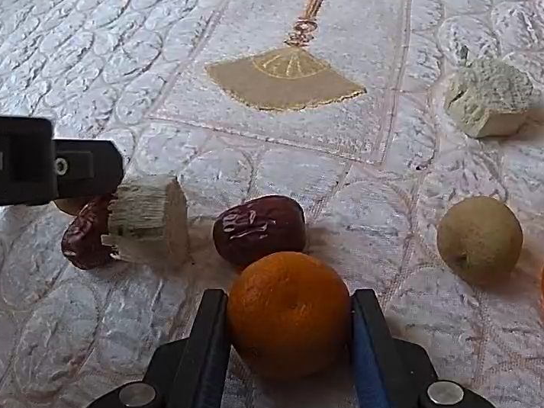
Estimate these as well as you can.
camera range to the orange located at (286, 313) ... 106 millimetres
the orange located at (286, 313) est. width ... 30 millimetres
